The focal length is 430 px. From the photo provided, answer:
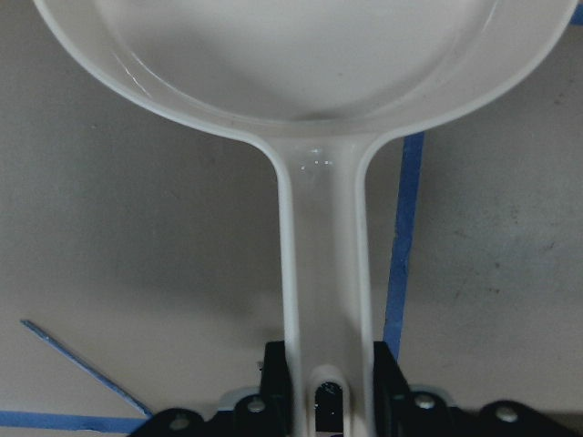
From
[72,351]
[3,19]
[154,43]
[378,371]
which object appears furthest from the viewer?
[72,351]

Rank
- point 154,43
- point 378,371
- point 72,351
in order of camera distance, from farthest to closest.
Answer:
point 72,351 > point 154,43 > point 378,371

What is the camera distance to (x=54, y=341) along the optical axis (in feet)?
0.770

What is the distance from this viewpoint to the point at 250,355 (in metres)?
0.240

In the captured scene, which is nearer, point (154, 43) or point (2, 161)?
point (154, 43)

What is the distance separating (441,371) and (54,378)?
220 millimetres

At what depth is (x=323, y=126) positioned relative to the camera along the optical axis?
17.6 centimetres

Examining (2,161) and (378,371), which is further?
(2,161)

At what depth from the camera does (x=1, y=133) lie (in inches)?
8.35

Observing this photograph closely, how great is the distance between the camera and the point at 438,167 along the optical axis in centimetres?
22.4

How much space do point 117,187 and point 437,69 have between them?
0.165m

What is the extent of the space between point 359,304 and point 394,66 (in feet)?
0.345

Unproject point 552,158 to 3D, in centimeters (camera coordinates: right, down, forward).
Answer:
(13.4, -3.2, 22.4)

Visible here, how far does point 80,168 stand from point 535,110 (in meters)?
0.235

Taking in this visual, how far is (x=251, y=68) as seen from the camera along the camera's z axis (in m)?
0.183

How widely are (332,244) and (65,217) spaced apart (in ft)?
0.504

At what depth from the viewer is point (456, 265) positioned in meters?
0.234

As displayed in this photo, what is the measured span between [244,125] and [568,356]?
22.8 centimetres

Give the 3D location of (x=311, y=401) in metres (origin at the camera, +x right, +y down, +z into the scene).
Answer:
(0.004, 0.059, 0.136)

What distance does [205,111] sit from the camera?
0.583ft

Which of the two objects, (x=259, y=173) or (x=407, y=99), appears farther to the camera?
(x=259, y=173)

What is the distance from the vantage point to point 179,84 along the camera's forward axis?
7.04 inches

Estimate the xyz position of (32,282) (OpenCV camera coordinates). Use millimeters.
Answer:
(-143, 34, 228)
